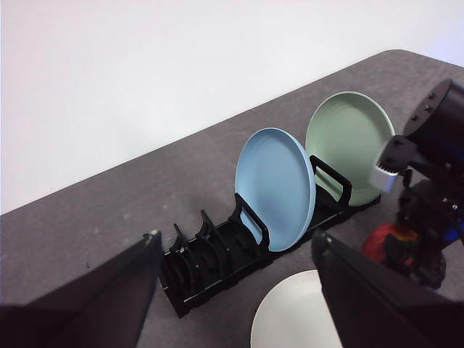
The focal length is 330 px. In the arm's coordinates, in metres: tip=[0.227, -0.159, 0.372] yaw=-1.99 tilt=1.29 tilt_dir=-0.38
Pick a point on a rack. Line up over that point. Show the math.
Rack: at (218, 254)
Spot straight below the gripper: below the image
Error right in the image ≈ -0.084 m
Error up in the image ≈ 0.277 m
Image right, in the arm's axes = (cos(yaw), sin(yaw)) = (cos(-1.99), sin(-1.99)) = (-0.407, -0.913)
Image up, in the arm's axes = (-sin(yaw), cos(yaw)) = (0.913, -0.407)
Move = error right × image right + error up × image up = -0.084 × (-0.407, -0.913) + 0.277 × (0.913, -0.407) = (0.287, -0.036) m
Goal = tip + move = (0.227, -0.159) + (0.287, -0.036) = (0.514, -0.195) m
Distance to move = √(0.287² + (-0.036)²) = 0.289 m
Lined up before the move (within 0.02 m)? 0.289 ≥ 0.02, so no
